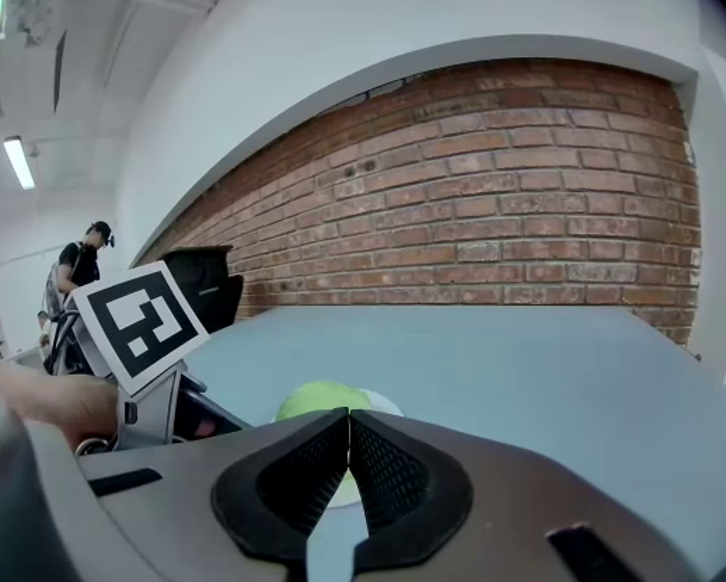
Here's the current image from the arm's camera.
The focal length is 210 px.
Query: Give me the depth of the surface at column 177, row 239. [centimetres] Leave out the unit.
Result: 127
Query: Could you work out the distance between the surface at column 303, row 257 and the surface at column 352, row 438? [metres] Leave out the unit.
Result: 0.74
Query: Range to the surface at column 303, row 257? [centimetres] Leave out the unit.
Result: 77
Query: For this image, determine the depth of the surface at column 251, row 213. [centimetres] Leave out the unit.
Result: 84
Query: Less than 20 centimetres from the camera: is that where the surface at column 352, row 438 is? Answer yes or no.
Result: Yes.
